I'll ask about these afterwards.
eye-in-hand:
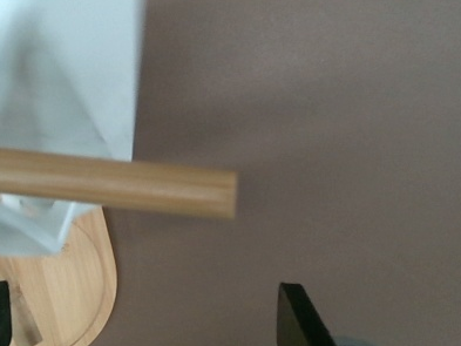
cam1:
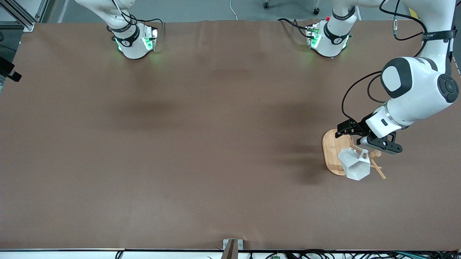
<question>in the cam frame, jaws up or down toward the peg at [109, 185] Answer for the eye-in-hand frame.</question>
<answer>up</answer>
